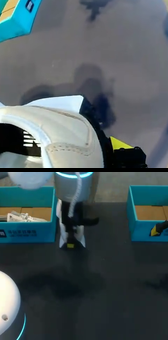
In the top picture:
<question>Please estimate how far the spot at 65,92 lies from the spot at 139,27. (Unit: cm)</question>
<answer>That's roughly 38.1cm.</answer>
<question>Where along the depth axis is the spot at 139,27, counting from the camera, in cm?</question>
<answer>36.6cm from the camera.</answer>
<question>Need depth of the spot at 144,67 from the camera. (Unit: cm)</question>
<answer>It's roughly 35.9cm from the lens.</answer>
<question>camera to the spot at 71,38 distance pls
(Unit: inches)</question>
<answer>Maybe 15.0in.</answer>
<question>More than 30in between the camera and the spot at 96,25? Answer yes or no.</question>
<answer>no</answer>
